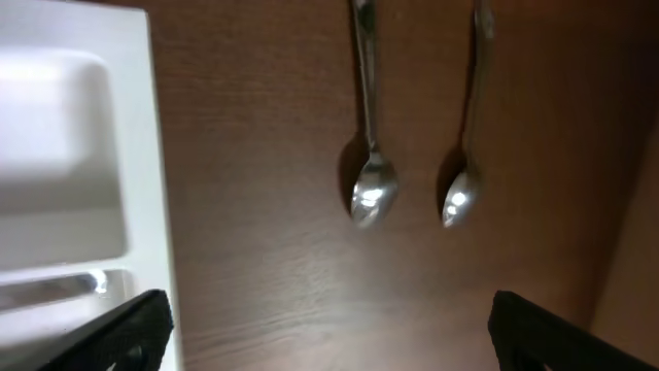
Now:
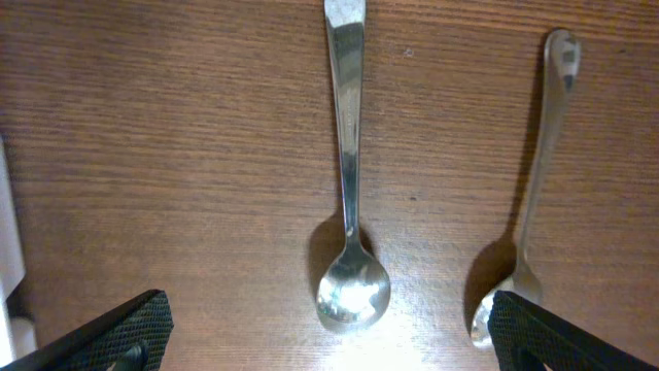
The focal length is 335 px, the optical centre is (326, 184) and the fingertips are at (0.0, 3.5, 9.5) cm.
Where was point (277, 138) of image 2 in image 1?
[317, 80]
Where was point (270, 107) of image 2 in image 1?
[312, 56]
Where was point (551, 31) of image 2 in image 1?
[478, 4]
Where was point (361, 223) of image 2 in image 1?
[373, 141]
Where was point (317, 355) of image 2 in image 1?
[346, 247]
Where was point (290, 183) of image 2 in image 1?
[327, 114]
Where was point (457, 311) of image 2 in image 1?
[432, 202]
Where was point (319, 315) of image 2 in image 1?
[350, 215]
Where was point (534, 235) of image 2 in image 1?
[474, 142]
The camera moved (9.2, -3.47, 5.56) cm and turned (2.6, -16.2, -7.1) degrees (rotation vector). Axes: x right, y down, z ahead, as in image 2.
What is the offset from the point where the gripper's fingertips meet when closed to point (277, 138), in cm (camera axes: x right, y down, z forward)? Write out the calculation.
In image 1: (317, 80)
Lens distortion: small
Corrected for the turn = (317, 80) rotated by (-2.6, 16.2, 7.1) degrees = (425, 99)
Disparity in x = 425 − 277 = 148 px
Pixels from centre = 425 − 326 = 99 px
Depth = (focal length × move right − pixels from centre × move ahead) ÷ disparity = (335 × 9.2 − 99 × 5.56) ÷ 148 = (3082 − 550.44) ÷ 148 = 2531.56 ÷ 148 = 17.1 cm
Right of the camera = (x − centre x) × depth ÷ focal length = (277 − 326) × 17.1 ÷ 335 = -2.5 cm
Down from the camera = (y − centre y) × depth ÷ focal length = (138 − 184) × 17.1 ÷ 335 = -2.3 cm
Offset = (right, down, depth) − fingertips = (-2.5, -2.3, 17.1) − (0.0, 3.5, 9.5) = (-2.5, -5.8, 7.6) cm
Between the fingers? no
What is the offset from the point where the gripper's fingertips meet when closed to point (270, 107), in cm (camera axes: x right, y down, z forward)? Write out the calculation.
In image 1: (312, 56)
Lens distortion: small
Corrected for the turn = (312, 56) rotated by (-2.6, 16.2, 7.1) degrees = (423, 74)
Disparity in x = 423 − 270 = 153 px
Pixels from centre = 423 − 326 = 97 px
Depth = (focal length × move right − pixels from centre × move ahead) ÷ disparity = (335 × 9.2 − 97 × 5.56) ÷ 153 = (3082 − 539.32) ÷ 153 = 2542.68 ÷ 153 = 16.6 cm
Right of the camera = (x − centre x) × depth ÷ focal length = (270 − 326) × 16.6 ÷ 335 = -2.8 cm
Down from the camera = (y − centre y) × depth ÷ focal length = (107 − 184) × 16.6 ÷ 335 = -3.8 cm
Offset = (right, down, depth) − fingertips = (-2.8, -3.8, 16.6) − (0.0, 3.5, 9.5) = (-2.8, -7.3, 7.1) cm
Between the fingers? no
